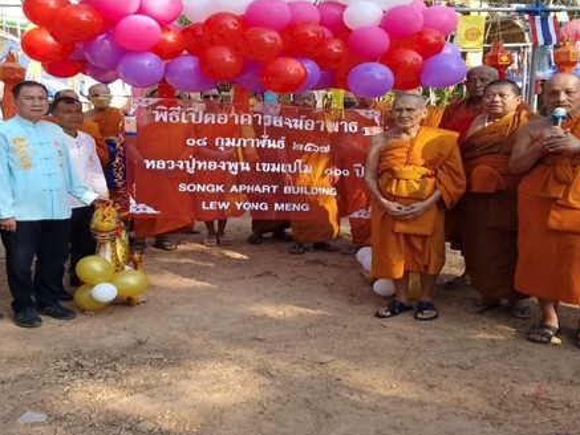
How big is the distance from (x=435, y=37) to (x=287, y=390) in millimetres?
2824

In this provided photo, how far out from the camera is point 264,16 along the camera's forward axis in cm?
443

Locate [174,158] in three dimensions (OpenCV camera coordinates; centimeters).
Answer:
(-85, -44, 482)

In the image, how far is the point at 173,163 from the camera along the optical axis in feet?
15.8

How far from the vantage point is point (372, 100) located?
5.41m

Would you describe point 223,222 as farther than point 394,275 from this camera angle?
Yes

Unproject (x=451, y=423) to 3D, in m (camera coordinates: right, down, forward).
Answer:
(0.69, 0.89, 2.92)

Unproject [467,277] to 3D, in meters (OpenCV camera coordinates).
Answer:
(1.38, 0.47, 5.26)

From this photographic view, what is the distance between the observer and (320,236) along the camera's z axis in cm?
610

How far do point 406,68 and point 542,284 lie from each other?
1.79 metres

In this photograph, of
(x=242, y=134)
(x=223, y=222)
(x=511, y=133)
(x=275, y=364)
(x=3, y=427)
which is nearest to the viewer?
(x=3, y=427)

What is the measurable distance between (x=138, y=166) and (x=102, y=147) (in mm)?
671

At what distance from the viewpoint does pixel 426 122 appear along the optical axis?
5029 millimetres

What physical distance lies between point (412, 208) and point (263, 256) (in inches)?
86.4

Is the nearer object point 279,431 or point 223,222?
point 279,431

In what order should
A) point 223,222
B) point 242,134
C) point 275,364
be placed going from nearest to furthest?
point 275,364 → point 242,134 → point 223,222

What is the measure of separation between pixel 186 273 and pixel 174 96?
147 cm

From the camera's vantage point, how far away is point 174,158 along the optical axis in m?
4.82

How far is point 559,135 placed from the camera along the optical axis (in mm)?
3517

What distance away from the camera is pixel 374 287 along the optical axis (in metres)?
4.80

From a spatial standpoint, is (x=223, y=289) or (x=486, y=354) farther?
(x=223, y=289)

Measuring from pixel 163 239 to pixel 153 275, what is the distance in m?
1.06

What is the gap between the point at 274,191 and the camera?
16.8 feet
